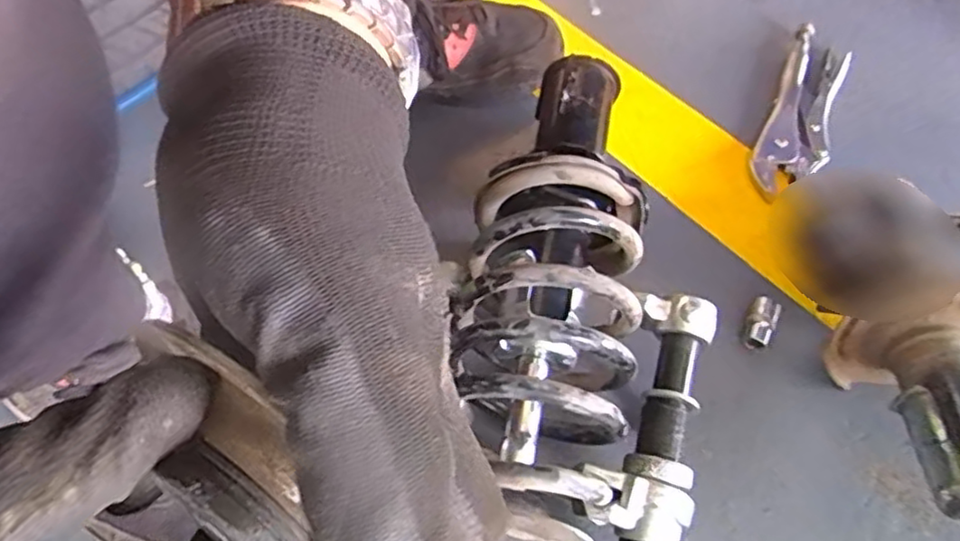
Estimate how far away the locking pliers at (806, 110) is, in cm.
65.0
